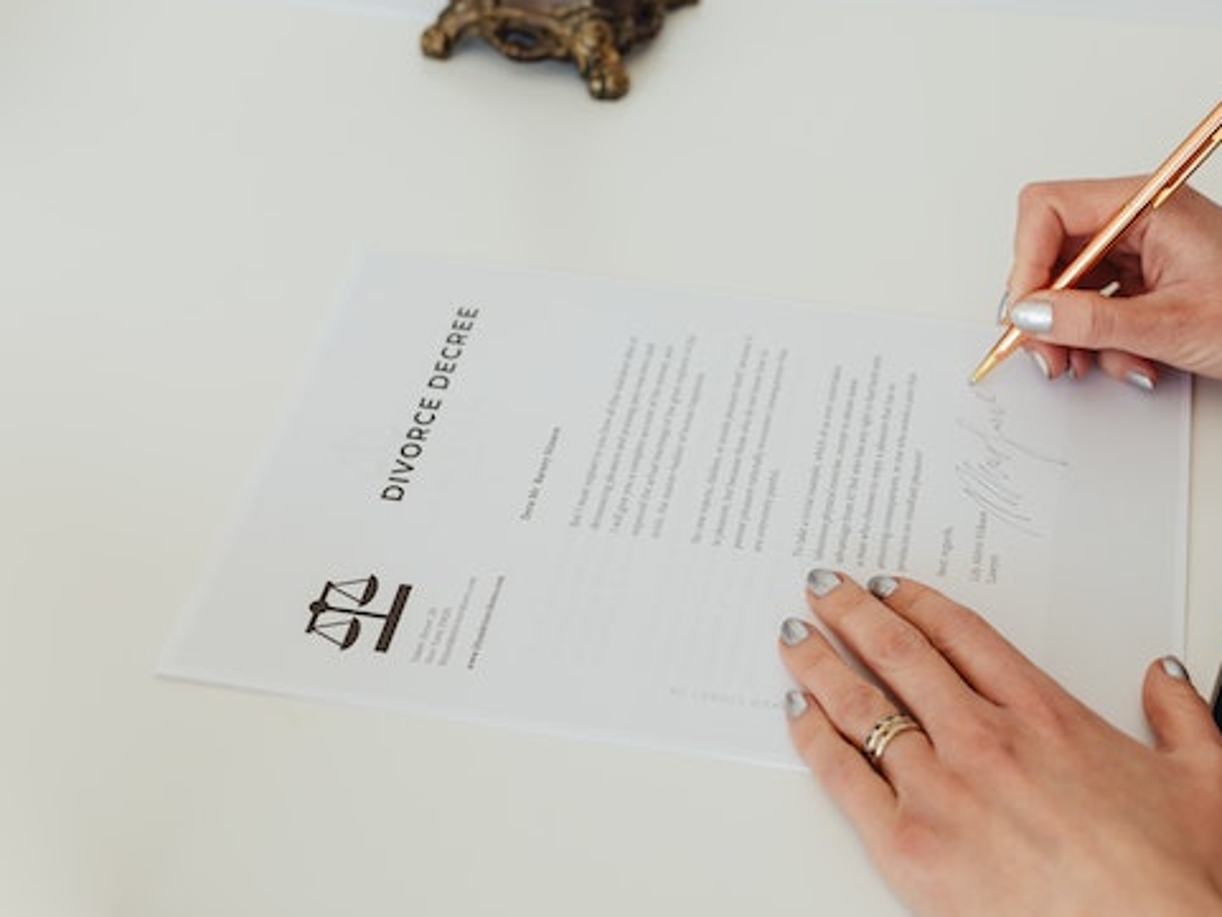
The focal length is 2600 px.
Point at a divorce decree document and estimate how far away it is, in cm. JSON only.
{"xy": [671, 506], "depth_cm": 77.2}
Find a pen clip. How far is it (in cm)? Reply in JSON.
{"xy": [1197, 158], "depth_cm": 78.9}
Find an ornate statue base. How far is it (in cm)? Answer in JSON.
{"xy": [565, 11], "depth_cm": 92.6}
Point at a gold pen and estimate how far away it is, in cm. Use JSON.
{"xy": [1134, 212], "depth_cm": 80.3}
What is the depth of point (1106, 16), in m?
0.963
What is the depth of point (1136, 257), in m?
0.842
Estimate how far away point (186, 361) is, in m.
0.816
